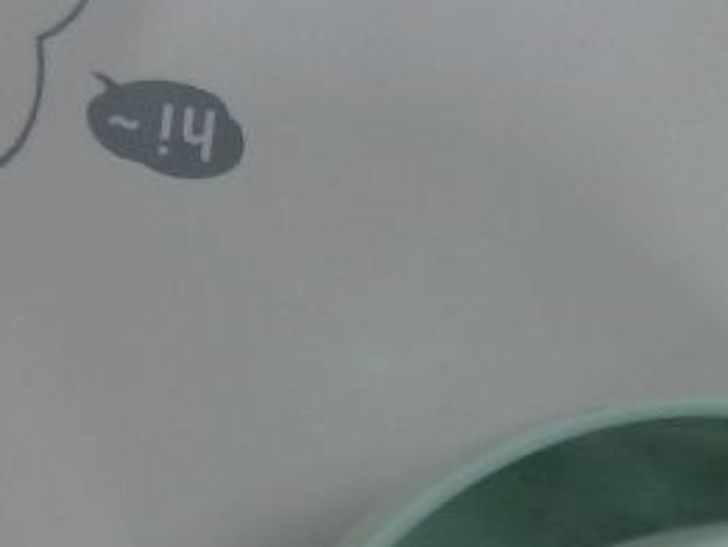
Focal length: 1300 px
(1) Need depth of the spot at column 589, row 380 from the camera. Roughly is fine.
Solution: around 254 mm
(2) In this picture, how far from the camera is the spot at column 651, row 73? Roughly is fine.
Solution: around 255 mm
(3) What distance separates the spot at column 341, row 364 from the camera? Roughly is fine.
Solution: around 241 mm
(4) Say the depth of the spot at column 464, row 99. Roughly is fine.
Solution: around 246 mm
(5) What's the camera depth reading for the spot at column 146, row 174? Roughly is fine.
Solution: around 231 mm
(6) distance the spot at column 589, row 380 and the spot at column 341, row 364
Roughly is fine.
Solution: around 48 mm
